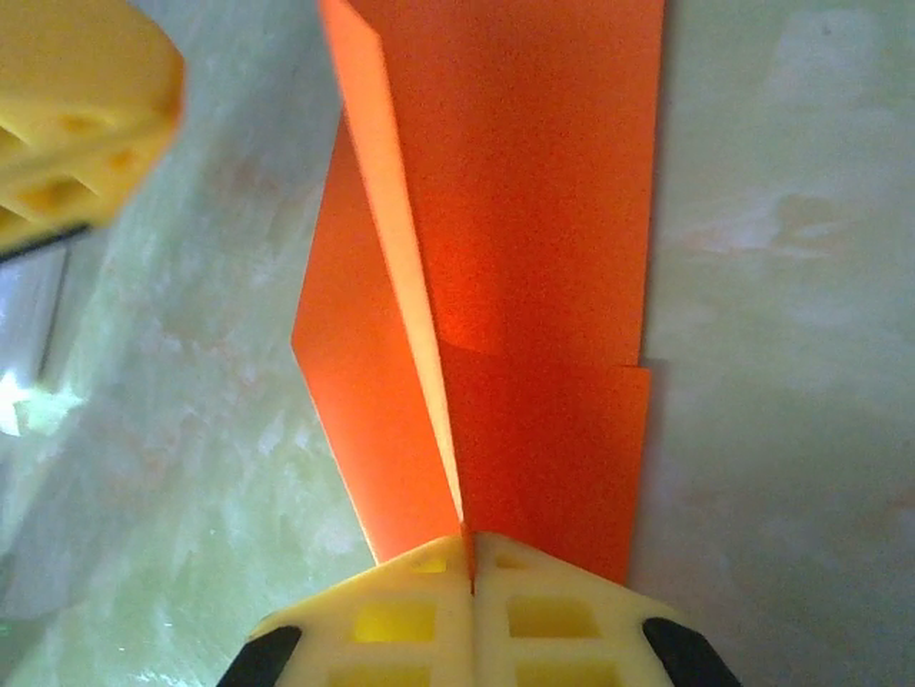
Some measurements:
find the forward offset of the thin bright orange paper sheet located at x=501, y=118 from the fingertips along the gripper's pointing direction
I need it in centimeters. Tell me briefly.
Close to 4.9 cm.
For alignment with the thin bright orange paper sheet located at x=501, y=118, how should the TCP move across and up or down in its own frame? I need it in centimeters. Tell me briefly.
You'd move 0.6 cm right and 6.7 cm up.
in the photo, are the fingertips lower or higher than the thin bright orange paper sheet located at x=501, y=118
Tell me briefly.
The fingertips are lower in the photo.
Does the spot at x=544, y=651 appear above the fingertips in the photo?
No.
